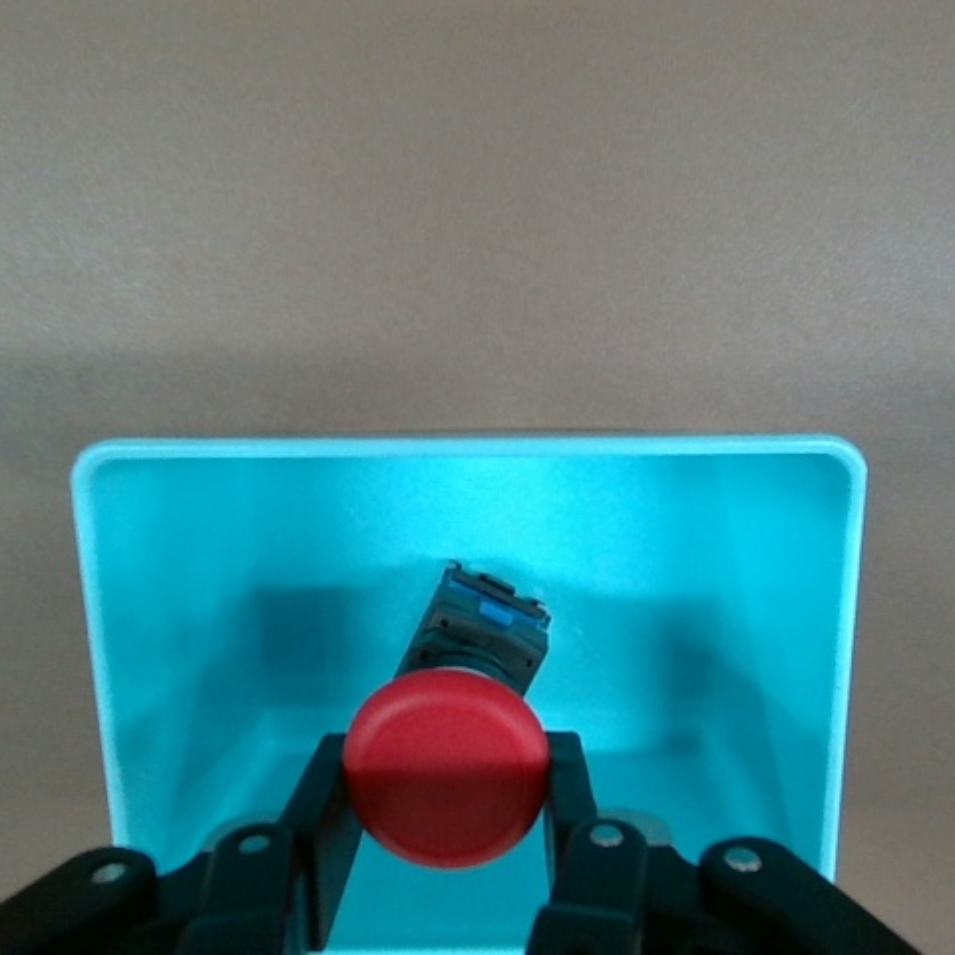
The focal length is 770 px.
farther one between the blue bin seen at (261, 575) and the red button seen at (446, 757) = blue bin
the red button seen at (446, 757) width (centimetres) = 3.7
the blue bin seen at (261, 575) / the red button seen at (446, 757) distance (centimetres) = 9.9
